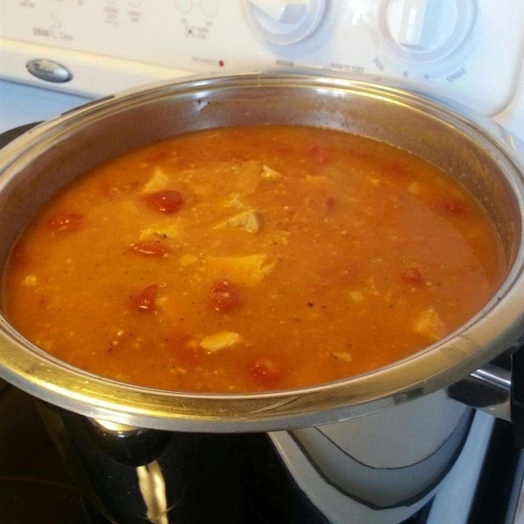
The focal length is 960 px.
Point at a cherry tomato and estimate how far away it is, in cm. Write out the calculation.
Location: (165, 201)
Edge pixels: (143, 198), (182, 203)
Size in the image = √((182 − 143)² + (203 − 198)²) = 39 px
True size ≈ 2.5 cm
Depth = focal length × true size / size in the image = 960 × 2.5 / 39 = 61.5 cm
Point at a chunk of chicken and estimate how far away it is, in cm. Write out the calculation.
Location: (242, 267)
Edge pixels: (206, 265), (272, 270)
Size in the image = √((272 − 206)² + (270 − 265)²) = 66 px
True size ≈ 3.7 cm
Depth = focal length × true size / size in the image = 960 × 3.7 / 66 = 53.8 cm
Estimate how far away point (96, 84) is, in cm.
64.9
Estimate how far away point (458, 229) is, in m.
0.57
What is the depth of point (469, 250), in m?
0.56
